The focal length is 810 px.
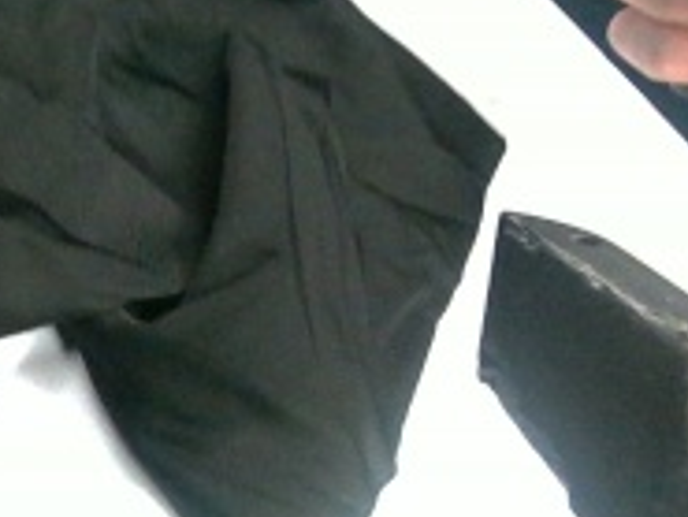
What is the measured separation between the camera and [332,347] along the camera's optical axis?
17.0cm

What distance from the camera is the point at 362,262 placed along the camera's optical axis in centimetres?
19.7

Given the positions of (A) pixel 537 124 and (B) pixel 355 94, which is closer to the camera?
(B) pixel 355 94

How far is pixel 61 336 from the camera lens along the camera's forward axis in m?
0.138

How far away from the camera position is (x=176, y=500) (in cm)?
13.8

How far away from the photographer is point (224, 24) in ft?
0.678

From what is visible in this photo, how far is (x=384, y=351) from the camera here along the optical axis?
187mm

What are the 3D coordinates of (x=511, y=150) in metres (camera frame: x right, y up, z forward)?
(0.052, 0.035, 0.275)

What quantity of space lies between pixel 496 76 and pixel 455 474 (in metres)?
0.156

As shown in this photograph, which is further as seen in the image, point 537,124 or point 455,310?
point 537,124

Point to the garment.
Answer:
(254, 384)

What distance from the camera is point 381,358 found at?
0.607 ft

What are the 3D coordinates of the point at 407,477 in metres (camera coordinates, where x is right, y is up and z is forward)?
(0.012, -0.046, 0.178)

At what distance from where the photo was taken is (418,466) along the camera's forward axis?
7.14 inches

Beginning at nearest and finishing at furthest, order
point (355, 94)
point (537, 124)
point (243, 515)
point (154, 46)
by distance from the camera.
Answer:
point (243, 515) → point (154, 46) → point (355, 94) → point (537, 124)

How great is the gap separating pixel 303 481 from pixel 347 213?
0.071m

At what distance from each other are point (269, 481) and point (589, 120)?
0.741 ft
